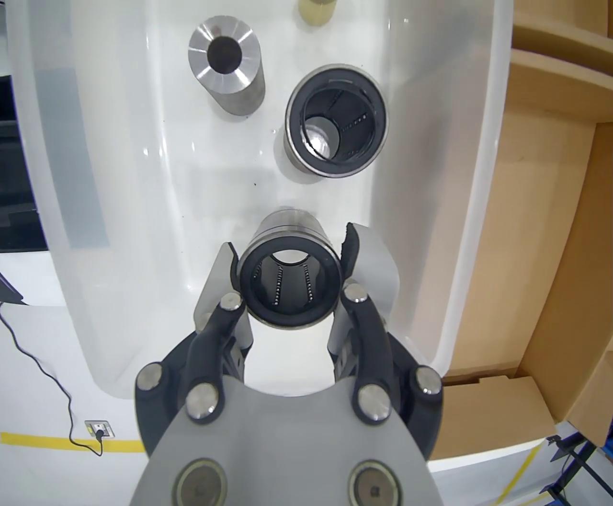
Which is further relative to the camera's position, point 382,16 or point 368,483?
point 382,16

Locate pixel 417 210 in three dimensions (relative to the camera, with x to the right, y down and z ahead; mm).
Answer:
(72, -20, 138)

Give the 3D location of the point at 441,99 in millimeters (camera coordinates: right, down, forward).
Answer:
(72, -73, 111)

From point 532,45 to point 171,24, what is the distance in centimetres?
27.9

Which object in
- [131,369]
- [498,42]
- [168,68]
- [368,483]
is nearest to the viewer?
[368,483]

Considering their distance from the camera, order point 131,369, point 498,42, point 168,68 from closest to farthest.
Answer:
point 498,42
point 131,369
point 168,68

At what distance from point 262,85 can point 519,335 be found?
1.205ft

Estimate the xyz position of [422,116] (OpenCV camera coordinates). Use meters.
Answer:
(0.071, -0.074, 0.129)

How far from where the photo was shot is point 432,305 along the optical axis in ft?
0.41

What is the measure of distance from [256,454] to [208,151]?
18.3cm

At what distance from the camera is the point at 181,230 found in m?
0.19

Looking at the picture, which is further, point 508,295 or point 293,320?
point 508,295

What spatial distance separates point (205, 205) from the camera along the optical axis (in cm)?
18.6

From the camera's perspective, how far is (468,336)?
0.24 m

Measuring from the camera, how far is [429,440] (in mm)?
57

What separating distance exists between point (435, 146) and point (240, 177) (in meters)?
0.14

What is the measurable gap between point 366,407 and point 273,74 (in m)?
0.20

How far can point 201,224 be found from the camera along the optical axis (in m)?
0.19

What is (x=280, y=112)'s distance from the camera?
170 millimetres

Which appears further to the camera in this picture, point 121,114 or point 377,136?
point 121,114

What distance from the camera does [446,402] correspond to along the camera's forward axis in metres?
0.24

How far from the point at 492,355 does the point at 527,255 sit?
126 millimetres

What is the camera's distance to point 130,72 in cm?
15.2
